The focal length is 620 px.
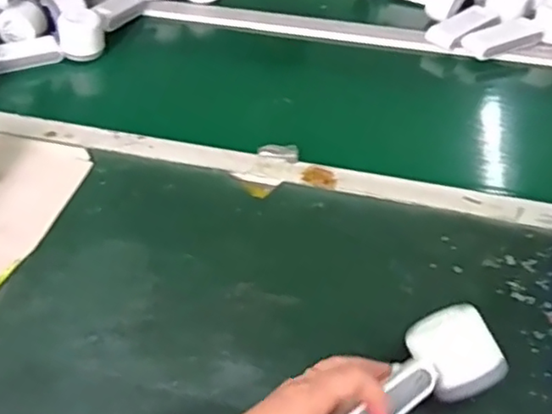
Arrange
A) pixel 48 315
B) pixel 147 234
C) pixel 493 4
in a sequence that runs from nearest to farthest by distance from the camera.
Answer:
pixel 48 315
pixel 147 234
pixel 493 4

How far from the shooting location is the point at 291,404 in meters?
0.40

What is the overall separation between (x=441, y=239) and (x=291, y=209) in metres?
0.15

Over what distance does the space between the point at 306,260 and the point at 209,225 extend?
10.5 cm

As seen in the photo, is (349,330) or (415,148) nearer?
(349,330)

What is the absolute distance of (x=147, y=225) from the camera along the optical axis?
613 millimetres

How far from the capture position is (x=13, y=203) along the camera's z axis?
0.64 metres

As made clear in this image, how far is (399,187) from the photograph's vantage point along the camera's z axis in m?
0.68

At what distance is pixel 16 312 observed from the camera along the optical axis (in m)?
0.53

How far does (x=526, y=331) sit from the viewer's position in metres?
0.55

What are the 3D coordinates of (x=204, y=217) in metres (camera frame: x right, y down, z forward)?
(-0.074, 0.011, 0.634)

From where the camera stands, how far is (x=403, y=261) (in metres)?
0.61

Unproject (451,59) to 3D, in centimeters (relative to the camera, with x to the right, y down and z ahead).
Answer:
(24.7, -20.8, 92.5)

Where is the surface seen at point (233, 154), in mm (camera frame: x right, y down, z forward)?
(-50, -59, 715)

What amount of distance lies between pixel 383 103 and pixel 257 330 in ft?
1.72

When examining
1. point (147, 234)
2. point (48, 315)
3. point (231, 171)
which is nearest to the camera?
point (48, 315)

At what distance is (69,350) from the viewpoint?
51.1 cm

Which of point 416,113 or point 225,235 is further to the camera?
point 416,113

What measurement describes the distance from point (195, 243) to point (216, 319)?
0.10 meters

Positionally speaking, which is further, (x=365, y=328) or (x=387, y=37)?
(x=387, y=37)

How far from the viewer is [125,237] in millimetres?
602

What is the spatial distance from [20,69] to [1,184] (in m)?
0.26

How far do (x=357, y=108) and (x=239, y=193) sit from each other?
13.93 inches
